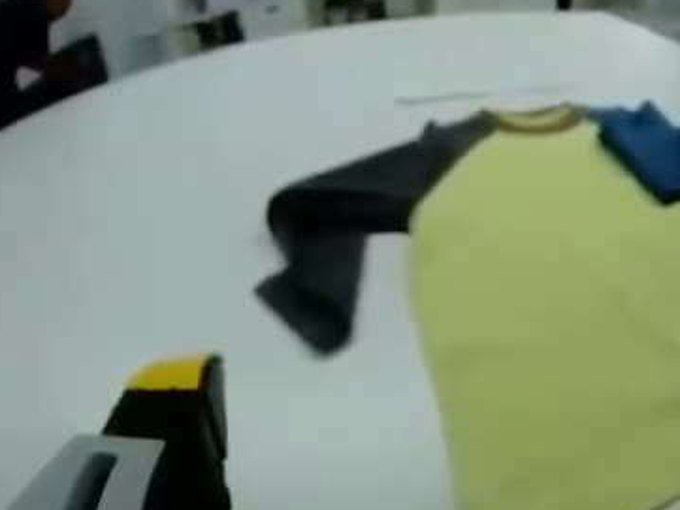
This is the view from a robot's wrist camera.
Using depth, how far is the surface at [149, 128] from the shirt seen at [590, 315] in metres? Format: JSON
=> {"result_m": 0.699}
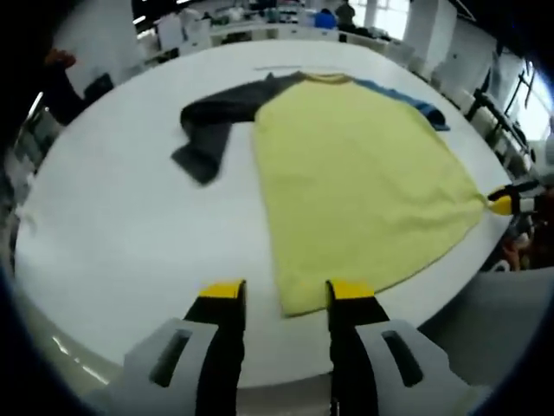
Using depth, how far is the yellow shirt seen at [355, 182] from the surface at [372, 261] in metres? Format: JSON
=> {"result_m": 0.088}
